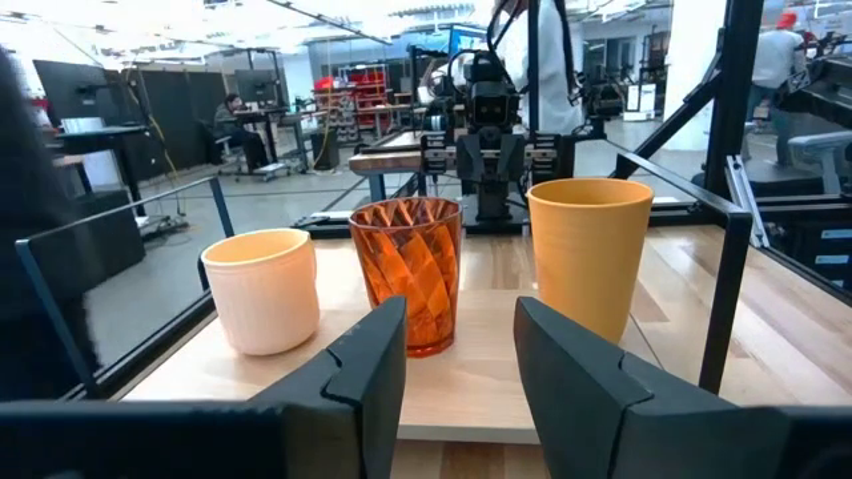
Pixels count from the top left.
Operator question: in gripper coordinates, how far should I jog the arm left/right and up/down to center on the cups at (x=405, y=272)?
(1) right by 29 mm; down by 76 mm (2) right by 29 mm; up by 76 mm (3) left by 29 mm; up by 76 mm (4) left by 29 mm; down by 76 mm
(4)

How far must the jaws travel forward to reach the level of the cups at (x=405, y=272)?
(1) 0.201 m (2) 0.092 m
(1)

